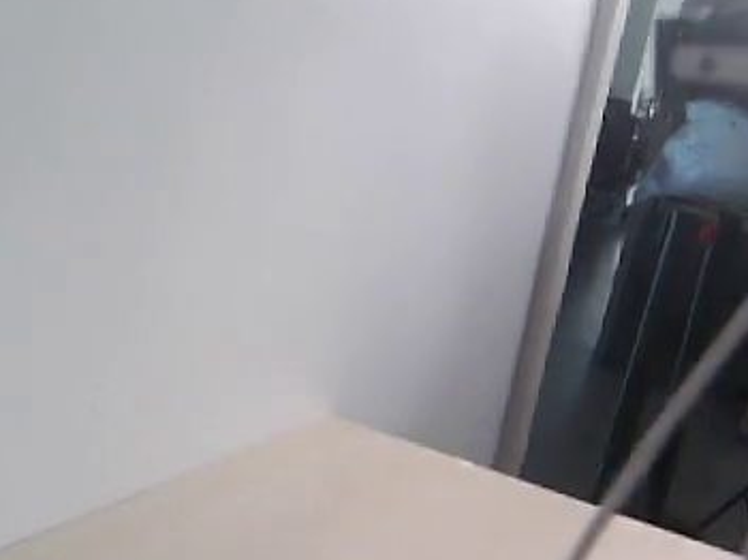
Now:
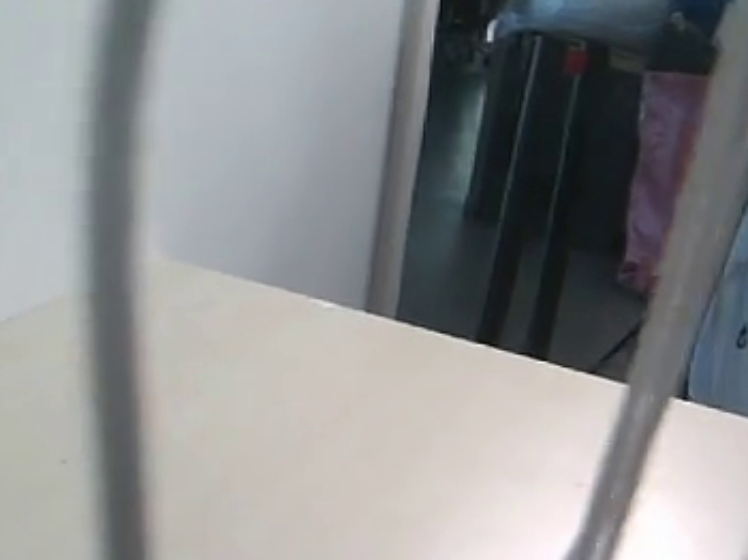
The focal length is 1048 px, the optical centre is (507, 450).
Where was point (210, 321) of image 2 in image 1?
[365, 475]
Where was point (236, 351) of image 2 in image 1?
[385, 504]
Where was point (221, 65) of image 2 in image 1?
[393, 254]
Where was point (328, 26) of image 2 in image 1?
[484, 216]
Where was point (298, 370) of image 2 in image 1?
[437, 525]
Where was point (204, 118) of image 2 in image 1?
[374, 298]
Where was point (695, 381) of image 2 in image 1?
out of view
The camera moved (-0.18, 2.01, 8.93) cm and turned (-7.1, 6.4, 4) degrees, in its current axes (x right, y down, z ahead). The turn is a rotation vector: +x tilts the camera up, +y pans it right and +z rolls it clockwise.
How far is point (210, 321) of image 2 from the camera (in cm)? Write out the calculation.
Same point in image 1: (365, 475)
Lens distortion: small
With the camera's turn undone = (365, 475) rotated by (7.1, -6.4, -4) degrees = (240, 358)
Shift in y = 358 - 321 = 37 px
Pixels from centre = 358 - 450 = -92 px
Depth = (focal length * move down - pixels from centre * move ahead) / shift = (1048 * 2.01 - (-92) * 8.93) / 37 = (2106.48 - (-821.56)) / 37 = 2928.04 / 37 = 79.1 cm
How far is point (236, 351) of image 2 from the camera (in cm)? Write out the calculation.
Same point in image 1: (385, 504)
Lens distortion: small
With the camera's turn undone = (385, 504) rotated by (7.1, -6.4, -4) degrees = (264, 386)
Shift in y = 386 - 351 = 35 px
Pixels from centre = 386 - 450 = -64 px
Depth = (focal length * move down - pixels from centre * move ahead) / shift = (1048 * 2.01 - (-64) * 8.93) / 35 = (2106.48 - (-571.52)) / 35 = 2678 / 35 = 76.5 cm
